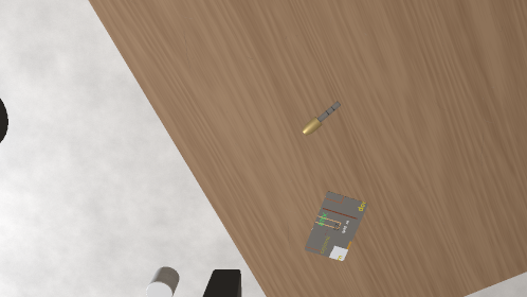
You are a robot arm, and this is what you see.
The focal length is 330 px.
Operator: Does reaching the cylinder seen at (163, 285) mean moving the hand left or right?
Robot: Easy: left.
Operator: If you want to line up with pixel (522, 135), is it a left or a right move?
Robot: Going by the photo, right.
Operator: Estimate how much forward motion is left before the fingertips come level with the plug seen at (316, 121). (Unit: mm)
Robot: Approx. 291 mm.
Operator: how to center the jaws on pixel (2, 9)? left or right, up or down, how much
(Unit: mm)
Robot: Just 316 mm left and 96 mm up.
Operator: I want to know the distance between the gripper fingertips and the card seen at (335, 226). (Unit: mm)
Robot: About 346 mm from the card seen at (335, 226).
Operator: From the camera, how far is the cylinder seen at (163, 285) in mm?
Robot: Close to 403 mm.
